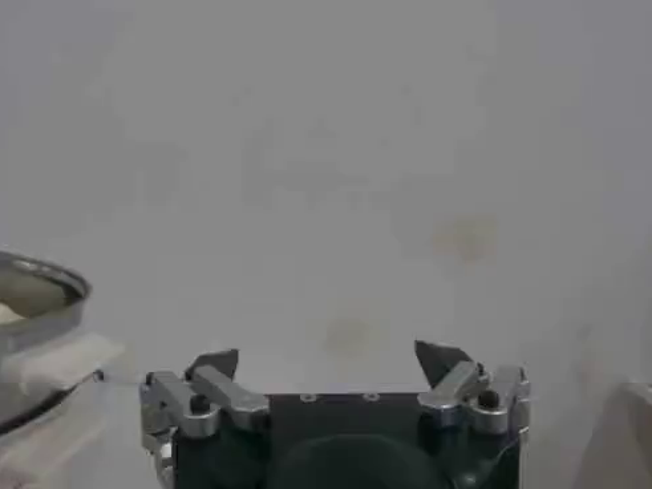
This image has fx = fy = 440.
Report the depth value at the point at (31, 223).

65.1 cm

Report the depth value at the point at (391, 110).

61.6 cm

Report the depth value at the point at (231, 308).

65.2 cm

